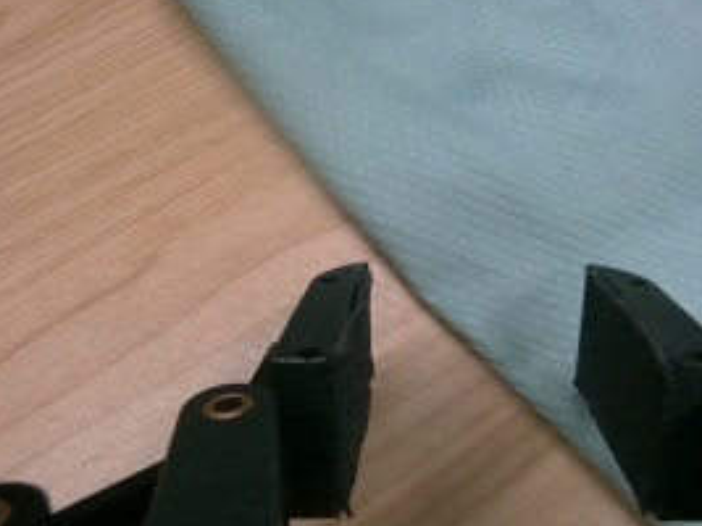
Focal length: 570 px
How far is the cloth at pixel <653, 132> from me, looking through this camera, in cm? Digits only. 13.7
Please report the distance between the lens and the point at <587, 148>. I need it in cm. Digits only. 13.7
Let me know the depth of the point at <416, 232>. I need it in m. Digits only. 0.130
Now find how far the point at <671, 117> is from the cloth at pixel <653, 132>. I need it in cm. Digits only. 0.8
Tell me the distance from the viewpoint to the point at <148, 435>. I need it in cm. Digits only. 11.6
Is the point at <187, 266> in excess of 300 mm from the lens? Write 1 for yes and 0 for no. 0
